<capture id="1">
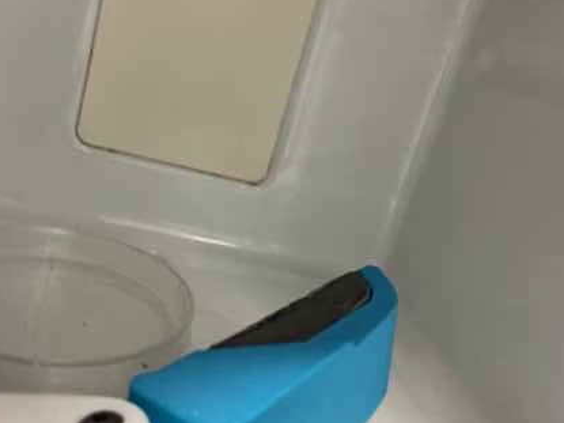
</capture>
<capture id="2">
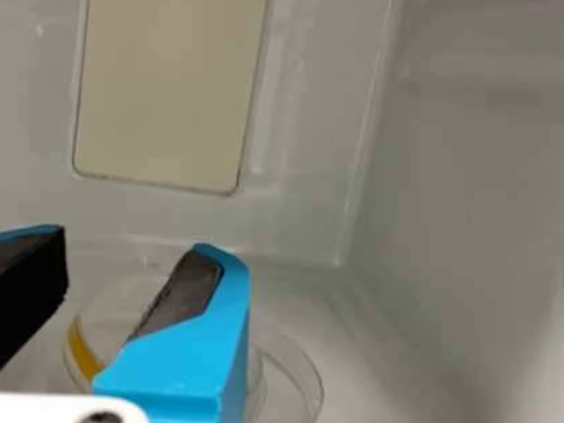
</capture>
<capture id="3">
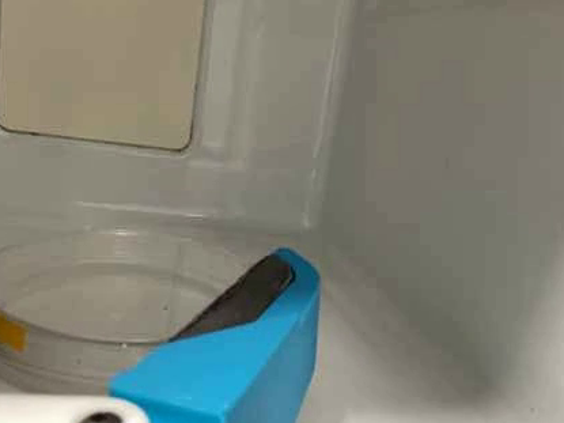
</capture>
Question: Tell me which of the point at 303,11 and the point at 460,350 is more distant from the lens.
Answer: the point at 303,11

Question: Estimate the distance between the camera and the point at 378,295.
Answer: 242 millimeters

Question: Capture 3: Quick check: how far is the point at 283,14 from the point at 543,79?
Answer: 147 millimeters

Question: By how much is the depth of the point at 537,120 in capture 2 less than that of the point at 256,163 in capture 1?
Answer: 74 millimeters

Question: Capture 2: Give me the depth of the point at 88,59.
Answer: 340 millimeters

